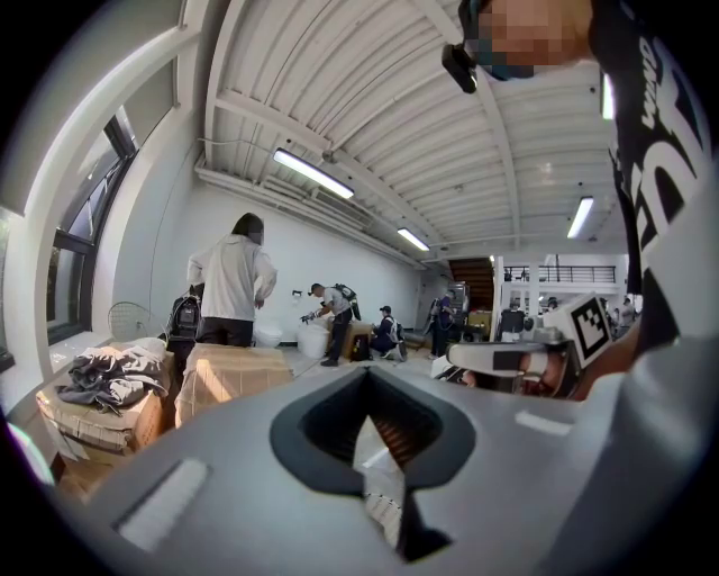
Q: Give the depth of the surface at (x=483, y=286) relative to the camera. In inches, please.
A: Around 180.4 in.
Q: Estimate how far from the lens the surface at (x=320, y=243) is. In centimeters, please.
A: Roughly 336.9 cm from the viewpoint.
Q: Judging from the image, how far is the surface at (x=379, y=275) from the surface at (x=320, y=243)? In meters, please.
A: Around 1.845 m, point to point.
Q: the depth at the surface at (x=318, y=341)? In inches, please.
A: About 104.3 in.
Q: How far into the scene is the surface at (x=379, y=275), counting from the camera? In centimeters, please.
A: That's 454.4 cm.
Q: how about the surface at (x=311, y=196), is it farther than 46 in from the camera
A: Yes.
